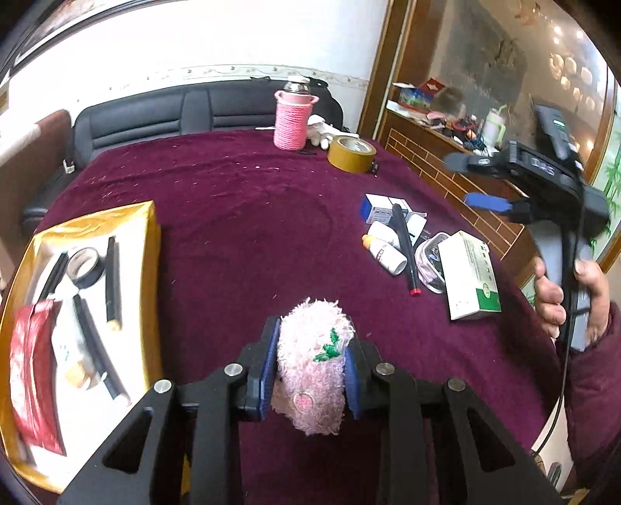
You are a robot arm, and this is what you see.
The distance separating the open gold box near <151, 241> and the wooden brick-pattern counter near <444, 175> is roughly 1159 mm.
Seen from the camera, point <130, 364> lies at a depth of 152 mm.
As the crow flies, the yellow tape roll near <351, 154> to the white-and-green carton near <470, 272> is 357 mm.
Of the dark red tablecloth near <241, 233> and point <251, 92>, the lower depth value goes to the dark red tablecloth near <241, 233>.
The picture puts the black sofa near <194, 113> at a depth of 1083 mm.
When the blue-and-white box near <379, 208> and the fluffy pink plush toy near <311, 361> are compared by distance to the camera, the closer is the fluffy pink plush toy.
